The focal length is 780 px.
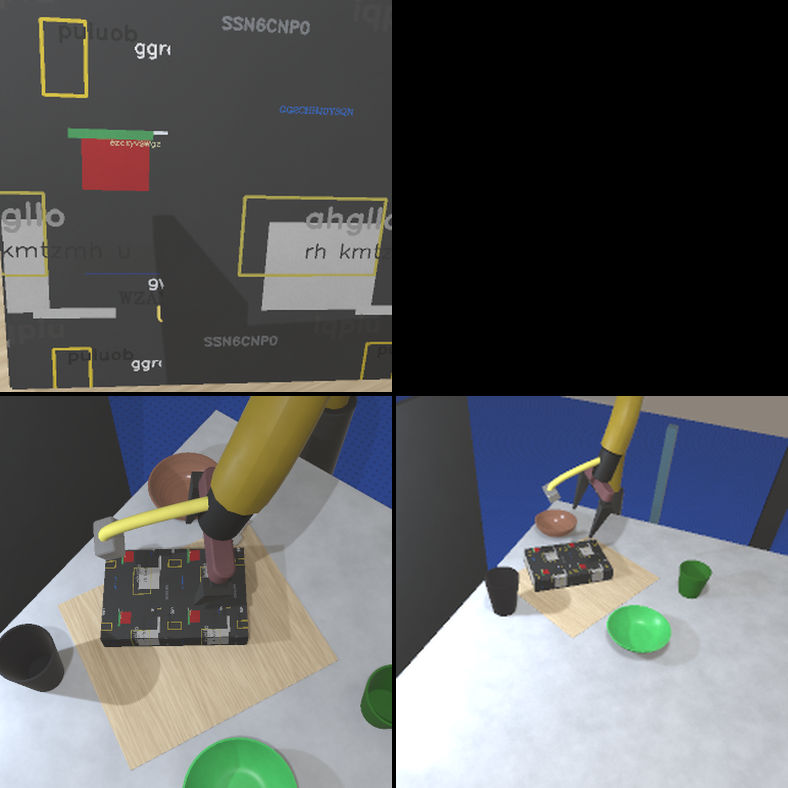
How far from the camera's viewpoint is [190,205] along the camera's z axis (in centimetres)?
23.7

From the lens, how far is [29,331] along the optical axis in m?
0.25

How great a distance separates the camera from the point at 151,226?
0.24 m

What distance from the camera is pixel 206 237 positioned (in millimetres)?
241

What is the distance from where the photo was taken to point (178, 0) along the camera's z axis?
21.3cm

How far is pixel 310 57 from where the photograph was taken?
221mm

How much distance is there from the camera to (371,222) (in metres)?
0.24

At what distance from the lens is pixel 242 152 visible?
231mm

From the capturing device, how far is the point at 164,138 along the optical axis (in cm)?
22.8
